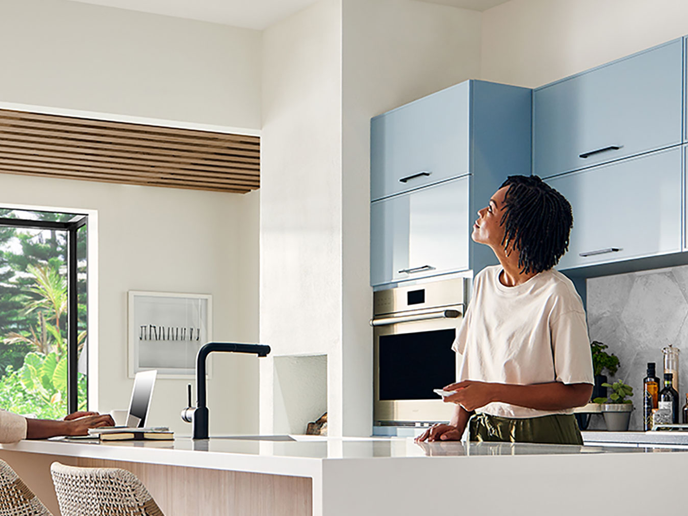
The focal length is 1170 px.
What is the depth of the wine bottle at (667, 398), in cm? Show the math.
Opposite edges: (669, 372), (665, 425)
True size ≈ 19.1 cm
Size in the image = √((669 - 665)² + (425 - 372)²) = 53 px
Depth = focal length · true size / size in the image = 1170 · 19.1 / 53 = 421.6 cm
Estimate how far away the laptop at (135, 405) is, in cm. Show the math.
Opposite edges: (153, 369), (100, 436)
True size ≈ 24.6 cm
Size in the image = √((153 - 100)² + (436 - 369)²) = 85 px
Depth = focal length · true size / size in the image = 1170 · 24.6 / 85 = 338.6 cm
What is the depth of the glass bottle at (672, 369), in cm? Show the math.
Opposite edges: (674, 346), (674, 389)
True size ≈ 16.0 cm
Size in the image = 389 - 346 = 43 px
Depth = focal length · true size / size in the image = 1170 · 16.0 / 43 = 435.3 cm
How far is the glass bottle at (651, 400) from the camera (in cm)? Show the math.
Opposite edges: (650, 362), (650, 429)
True size ≈ 24.7 cm
Size in the image = 429 - 362 = 67 px
Depth = focal length · true size / size in the image = 1170 · 24.7 / 67 = 431.3 cm
